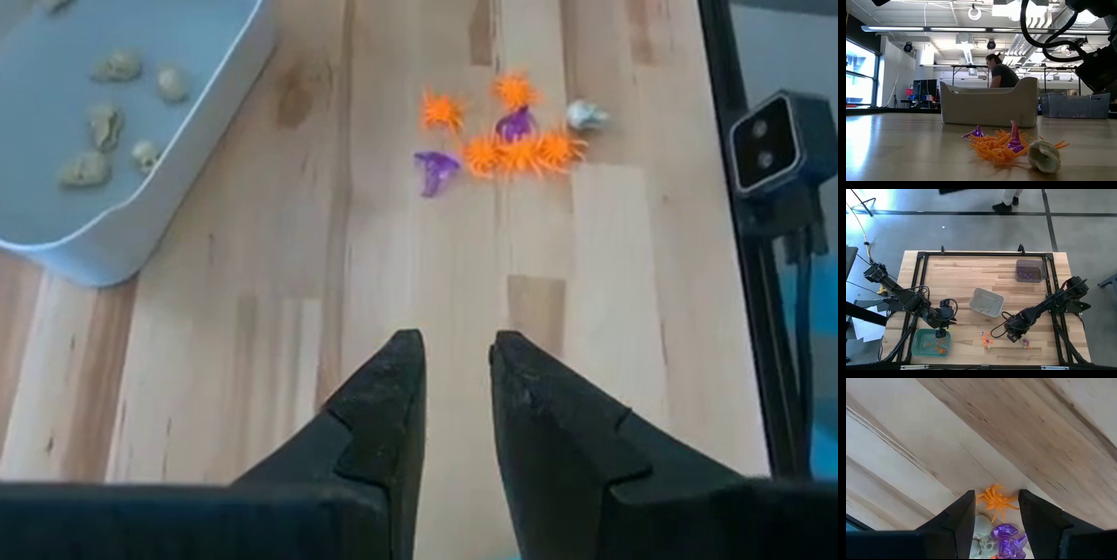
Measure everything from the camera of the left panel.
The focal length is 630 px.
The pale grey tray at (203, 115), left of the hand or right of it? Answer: Left
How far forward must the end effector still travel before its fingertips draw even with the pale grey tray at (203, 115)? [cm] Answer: Approximately 18.7cm
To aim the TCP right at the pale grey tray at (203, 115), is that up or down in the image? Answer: Up
